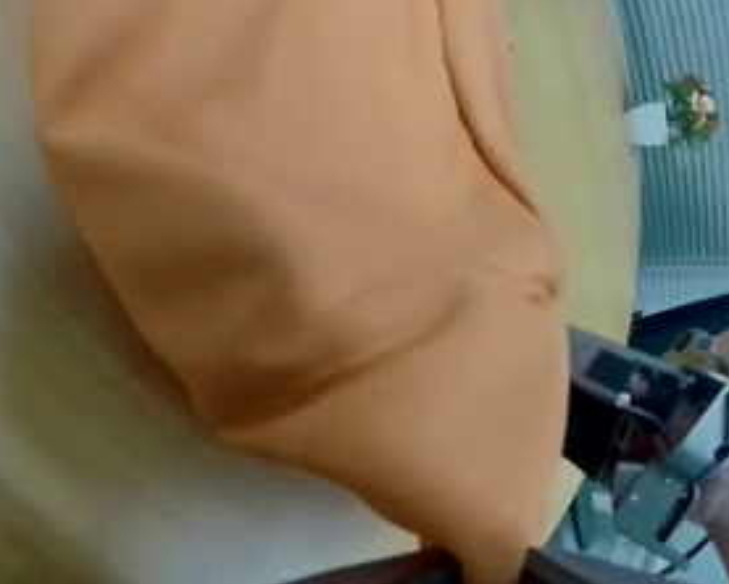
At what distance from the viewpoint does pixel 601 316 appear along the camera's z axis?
1.381 feet

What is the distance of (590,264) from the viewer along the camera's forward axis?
0.39m

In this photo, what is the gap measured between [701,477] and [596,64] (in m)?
0.52

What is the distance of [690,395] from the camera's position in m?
0.16

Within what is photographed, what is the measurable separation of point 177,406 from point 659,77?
41.31 inches

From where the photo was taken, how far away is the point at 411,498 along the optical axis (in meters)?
0.10

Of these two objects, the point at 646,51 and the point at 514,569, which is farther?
the point at 646,51

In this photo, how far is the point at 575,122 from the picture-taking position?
1.203 feet

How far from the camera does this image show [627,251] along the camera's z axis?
51.9 cm

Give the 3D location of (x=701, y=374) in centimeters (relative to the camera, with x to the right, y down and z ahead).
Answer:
(17.2, 4.0, 15.3)

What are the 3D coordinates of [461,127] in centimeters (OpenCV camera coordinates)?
(4.7, -8.8, 20.3)

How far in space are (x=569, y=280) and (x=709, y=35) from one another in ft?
2.56

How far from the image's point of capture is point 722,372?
0.15 metres

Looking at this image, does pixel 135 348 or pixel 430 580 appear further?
pixel 135 348

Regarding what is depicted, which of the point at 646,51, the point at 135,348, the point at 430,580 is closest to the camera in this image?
the point at 430,580

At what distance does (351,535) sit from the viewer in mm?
169

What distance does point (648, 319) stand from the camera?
0.86m

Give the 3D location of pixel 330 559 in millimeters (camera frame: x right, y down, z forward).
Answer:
(-22, 119, 161)

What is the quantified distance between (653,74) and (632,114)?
365 millimetres

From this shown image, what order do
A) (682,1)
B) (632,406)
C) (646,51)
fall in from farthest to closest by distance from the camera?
(646,51) > (682,1) > (632,406)

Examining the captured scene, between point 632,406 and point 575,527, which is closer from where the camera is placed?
point 632,406

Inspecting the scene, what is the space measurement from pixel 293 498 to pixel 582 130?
441 millimetres

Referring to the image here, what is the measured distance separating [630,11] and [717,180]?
17.58 inches
